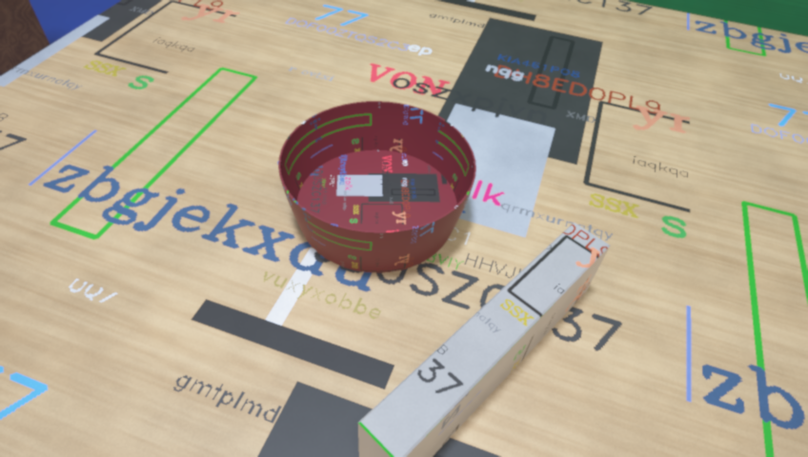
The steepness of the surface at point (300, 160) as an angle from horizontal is 80°.
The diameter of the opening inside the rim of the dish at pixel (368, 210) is 11 centimetres.
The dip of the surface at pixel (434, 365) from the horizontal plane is 0°.
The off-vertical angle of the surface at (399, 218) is 90°.
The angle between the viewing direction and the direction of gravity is 42°.
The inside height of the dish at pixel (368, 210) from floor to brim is 3 centimetres.
